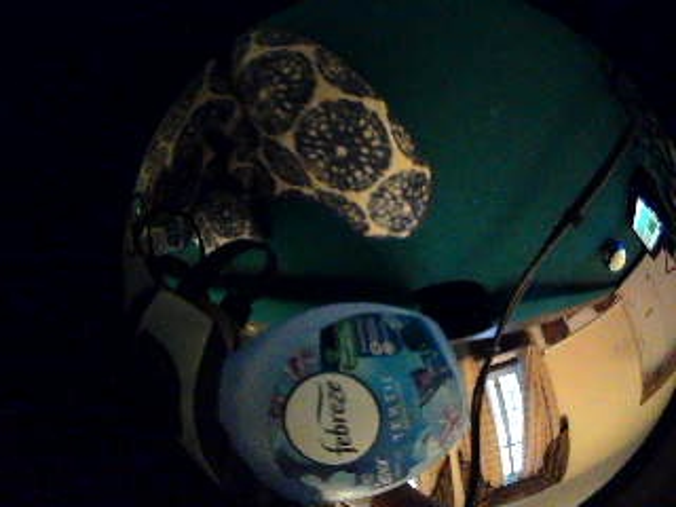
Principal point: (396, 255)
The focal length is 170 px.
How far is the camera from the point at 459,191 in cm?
10.7

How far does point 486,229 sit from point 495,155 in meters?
0.061

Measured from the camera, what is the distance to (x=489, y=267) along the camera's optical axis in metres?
0.161

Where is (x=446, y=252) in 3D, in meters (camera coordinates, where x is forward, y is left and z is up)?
(0.147, -0.044, 0.003)

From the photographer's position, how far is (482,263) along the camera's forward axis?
157 millimetres

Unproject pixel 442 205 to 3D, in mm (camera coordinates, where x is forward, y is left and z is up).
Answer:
(116, -32, 35)

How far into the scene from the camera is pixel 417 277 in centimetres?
16.9

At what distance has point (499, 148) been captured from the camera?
0.082m

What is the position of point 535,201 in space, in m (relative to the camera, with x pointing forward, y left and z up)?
(0.106, -0.113, 0.044)

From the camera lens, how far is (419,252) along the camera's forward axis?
147 millimetres

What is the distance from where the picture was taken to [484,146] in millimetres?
83

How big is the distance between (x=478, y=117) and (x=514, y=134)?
28mm

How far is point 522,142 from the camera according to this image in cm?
7.6

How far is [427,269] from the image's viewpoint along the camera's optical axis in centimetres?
16.1
